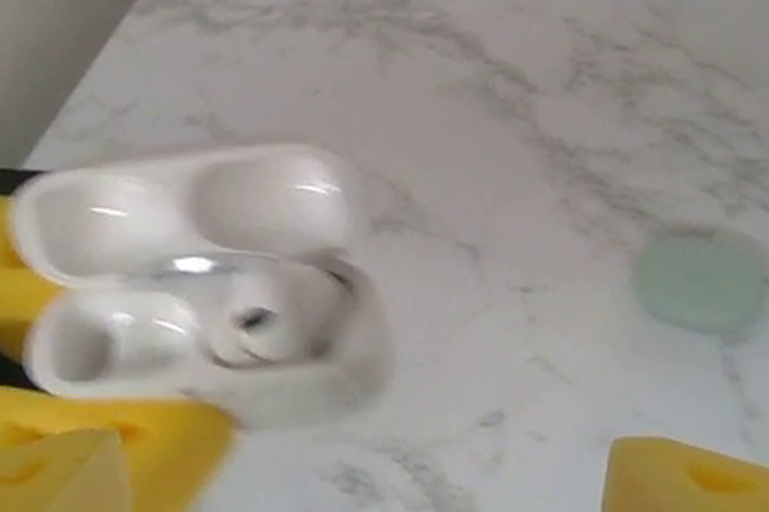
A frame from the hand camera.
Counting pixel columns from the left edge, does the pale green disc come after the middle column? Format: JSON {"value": "yes"}
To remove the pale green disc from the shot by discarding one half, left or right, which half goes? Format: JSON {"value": "right"}
